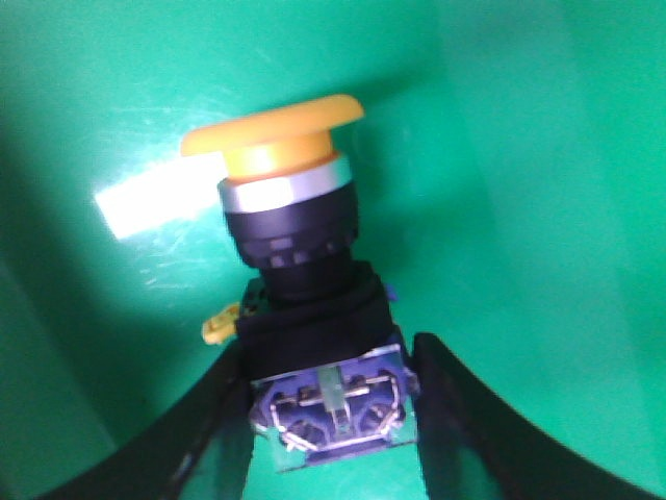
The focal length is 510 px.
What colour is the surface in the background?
The surface in the background is green.

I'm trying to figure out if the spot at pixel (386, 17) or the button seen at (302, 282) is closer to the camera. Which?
The button seen at (302, 282).

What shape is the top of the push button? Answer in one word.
Round

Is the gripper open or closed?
The gripper is closed around an object.

